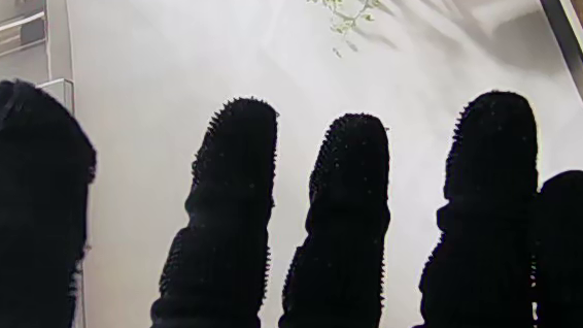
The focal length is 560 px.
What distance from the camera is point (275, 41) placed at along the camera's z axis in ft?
2.422

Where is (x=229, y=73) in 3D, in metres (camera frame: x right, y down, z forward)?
(-0.083, -0.121, 0.747)

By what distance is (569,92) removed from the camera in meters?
0.612

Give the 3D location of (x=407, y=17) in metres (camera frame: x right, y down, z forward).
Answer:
(0.141, -0.180, 0.691)

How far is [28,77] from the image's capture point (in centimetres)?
84.0

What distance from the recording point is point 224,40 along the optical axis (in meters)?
0.760

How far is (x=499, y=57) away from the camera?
0.645m

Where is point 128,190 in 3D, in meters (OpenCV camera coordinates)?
(-0.219, 0.035, 0.747)

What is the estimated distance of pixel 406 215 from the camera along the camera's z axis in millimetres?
640

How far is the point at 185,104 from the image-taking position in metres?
0.754

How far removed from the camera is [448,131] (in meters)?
0.644

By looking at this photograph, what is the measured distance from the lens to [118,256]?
729mm
